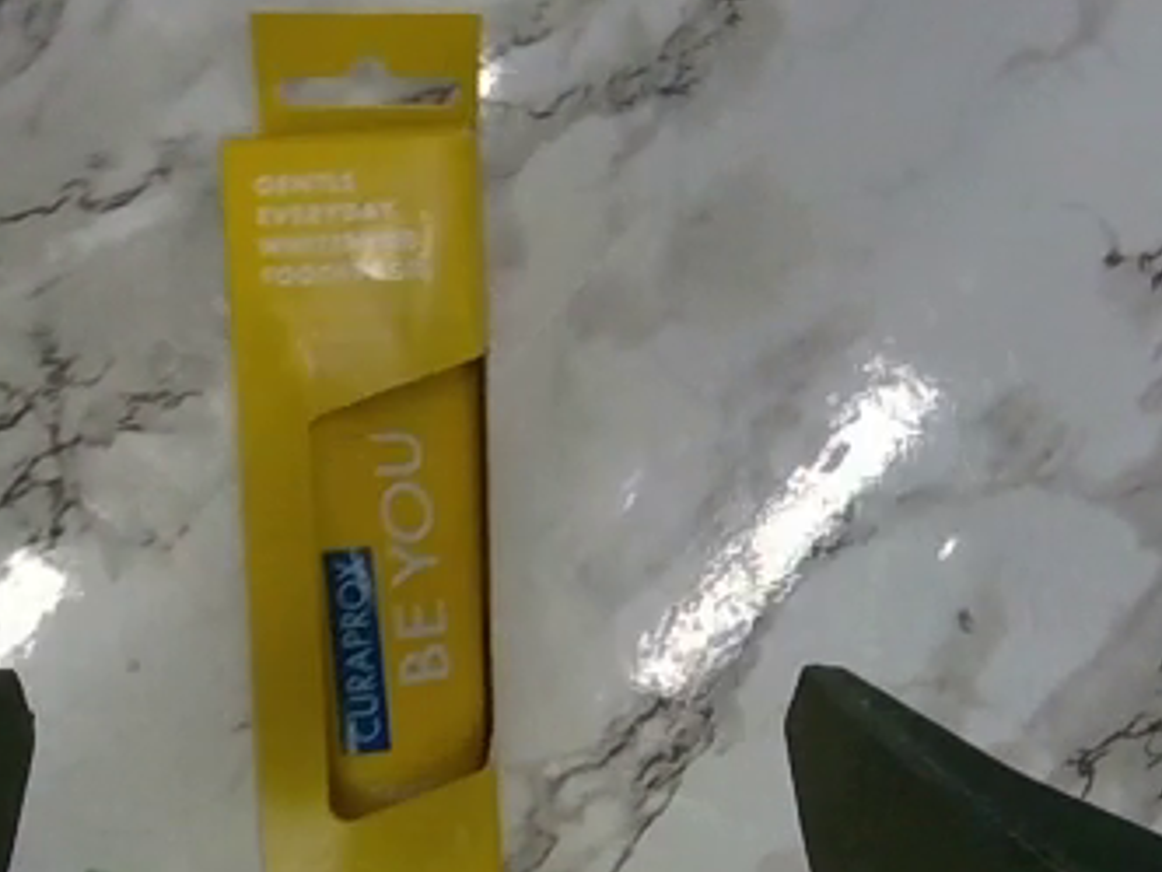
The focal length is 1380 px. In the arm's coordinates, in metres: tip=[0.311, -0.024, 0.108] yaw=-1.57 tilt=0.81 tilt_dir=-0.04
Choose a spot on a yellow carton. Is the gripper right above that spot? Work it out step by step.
Yellow carton: pixel (351, 204)
Where the gripper would land: (400, 628)
Gap right in the picture: about -0.006 m
Gap up in the picture: about 0.063 m
Picture right, in the arm's axes = (cos(yaw), sin(yaw)) = (cos(-1.57), sin(-1.57)) = (0.001, -1.000)
Picture up, in the arm's axes = (-sin(yaw), cos(yaw)) = (1.000, 0.001)
Move = gap right * picture right + gap up * picture up = -0.006 * (0.001, -1.000) + 0.063 * (1.000, 0.001) = (0.063, 0.006) m
Target = tip + move = (0.311, -0.024) + (0.063, 0.006) = (0.374, -0.018) m
Distance to move = sqrt(0.063^2 + 0.006^2) = 0.063 m
Lined up (within 0.02 m)? 0.063 >= 0.02, so no
